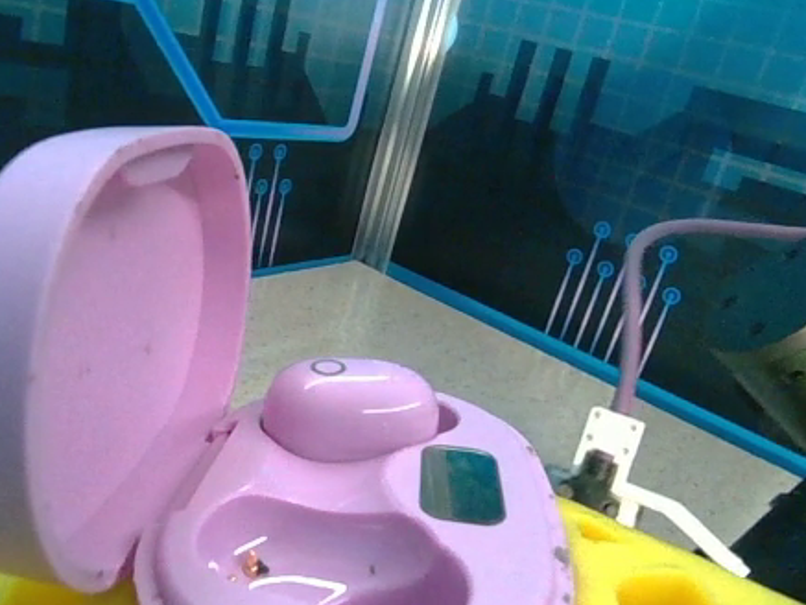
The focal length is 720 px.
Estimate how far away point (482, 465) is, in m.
0.078
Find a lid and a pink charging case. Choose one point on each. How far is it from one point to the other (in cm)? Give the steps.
Lid: at (93, 318), depth ≈ 6.7 cm
Pink charging case: at (342, 545), depth ≈ 6.7 cm
Difference across the image ≈ 3.2 cm
Depth difference = 6.7 − 6.7 = 0.0 cm
Straight-line distance = √(difference across the image² + depth difference²) = √(3.2² + 0.0²) = 3.2 cm
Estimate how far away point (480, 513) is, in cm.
6.8
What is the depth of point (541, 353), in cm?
75.1
